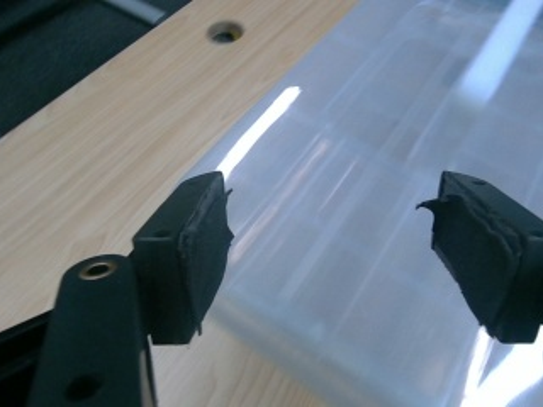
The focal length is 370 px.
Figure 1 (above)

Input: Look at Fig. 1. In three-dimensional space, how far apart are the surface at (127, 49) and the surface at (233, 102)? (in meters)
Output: 0.173 m.
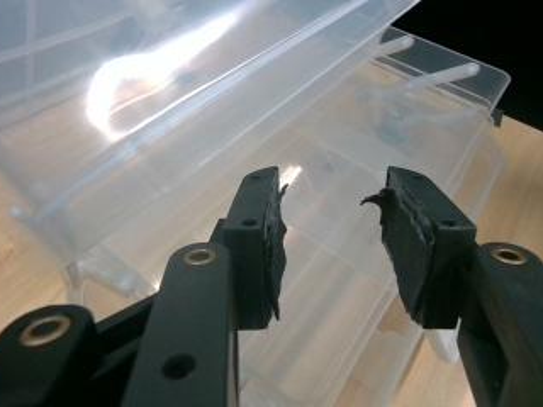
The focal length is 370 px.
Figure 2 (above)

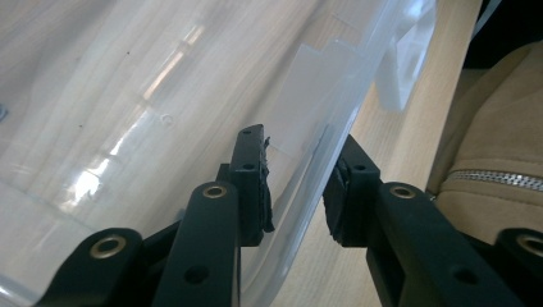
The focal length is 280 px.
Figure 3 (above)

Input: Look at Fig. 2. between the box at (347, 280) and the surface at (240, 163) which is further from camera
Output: The surface at (240, 163).
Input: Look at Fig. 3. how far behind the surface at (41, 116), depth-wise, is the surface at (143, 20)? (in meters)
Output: 0.028 m.
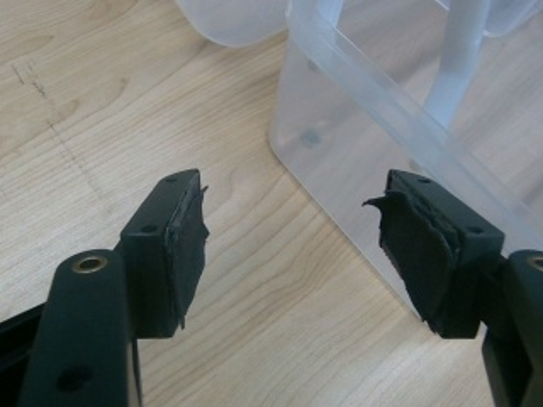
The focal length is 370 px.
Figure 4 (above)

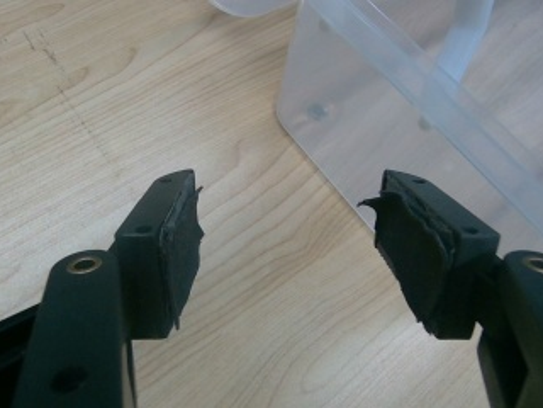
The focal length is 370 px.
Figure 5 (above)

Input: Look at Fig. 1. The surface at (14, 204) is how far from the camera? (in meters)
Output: 0.383 m.
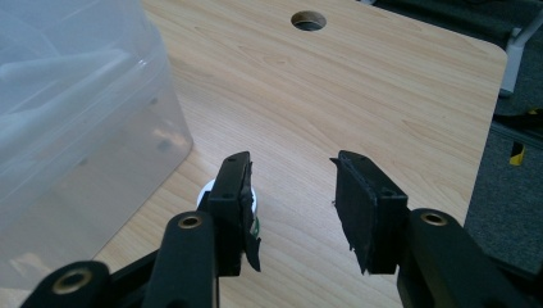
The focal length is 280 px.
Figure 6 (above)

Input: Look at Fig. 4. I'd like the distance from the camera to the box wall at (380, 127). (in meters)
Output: 0.146 m.
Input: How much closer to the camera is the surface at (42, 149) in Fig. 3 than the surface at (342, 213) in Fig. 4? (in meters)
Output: 0.054 m.
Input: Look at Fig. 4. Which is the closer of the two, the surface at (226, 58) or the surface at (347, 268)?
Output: The surface at (347, 268).
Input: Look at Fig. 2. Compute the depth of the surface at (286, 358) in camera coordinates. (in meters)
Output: 0.292 m.
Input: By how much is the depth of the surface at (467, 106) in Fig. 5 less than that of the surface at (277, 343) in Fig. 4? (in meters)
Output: 0.066 m.
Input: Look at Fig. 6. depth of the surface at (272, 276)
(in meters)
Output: 0.211 m.
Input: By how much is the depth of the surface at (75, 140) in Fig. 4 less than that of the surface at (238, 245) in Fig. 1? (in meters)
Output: 0.126 m.
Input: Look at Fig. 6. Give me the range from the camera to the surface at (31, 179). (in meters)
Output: 0.144 m.
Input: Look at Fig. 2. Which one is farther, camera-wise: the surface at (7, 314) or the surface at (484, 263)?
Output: The surface at (7, 314).
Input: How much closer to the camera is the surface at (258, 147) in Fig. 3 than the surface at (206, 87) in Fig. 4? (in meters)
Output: 0.149 m.
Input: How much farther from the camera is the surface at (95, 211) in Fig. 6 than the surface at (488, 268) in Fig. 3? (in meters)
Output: 0.145 m.
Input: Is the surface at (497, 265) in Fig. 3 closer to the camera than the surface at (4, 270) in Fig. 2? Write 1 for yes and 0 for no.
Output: 1
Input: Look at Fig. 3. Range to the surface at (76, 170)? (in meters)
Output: 0.151 m.
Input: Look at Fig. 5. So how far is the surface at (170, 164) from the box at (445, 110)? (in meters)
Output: 0.145 m.
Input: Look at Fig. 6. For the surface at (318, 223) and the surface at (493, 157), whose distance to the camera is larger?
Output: The surface at (493, 157).
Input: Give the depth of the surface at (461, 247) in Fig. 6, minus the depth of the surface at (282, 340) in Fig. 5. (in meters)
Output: -0.128 m.
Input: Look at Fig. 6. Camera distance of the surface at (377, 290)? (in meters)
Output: 0.205 m.
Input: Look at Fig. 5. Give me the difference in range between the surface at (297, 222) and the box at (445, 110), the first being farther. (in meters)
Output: 0.082 m.
